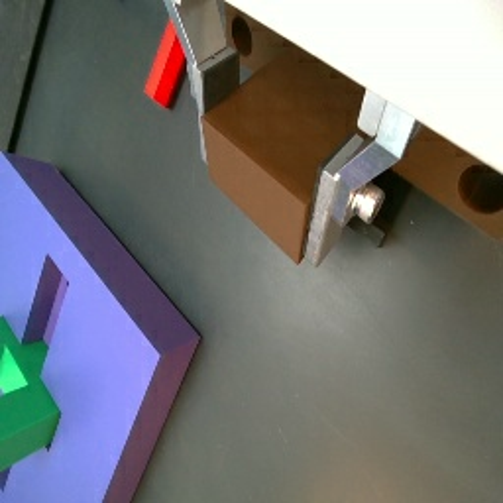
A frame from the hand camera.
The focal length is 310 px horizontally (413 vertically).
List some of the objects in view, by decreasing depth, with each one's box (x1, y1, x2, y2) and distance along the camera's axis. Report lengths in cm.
- red block: [145, 22, 185, 108], 25.2 cm
- green block: [0, 318, 61, 472], 23.9 cm
- purple board: [0, 153, 198, 503], 22.3 cm

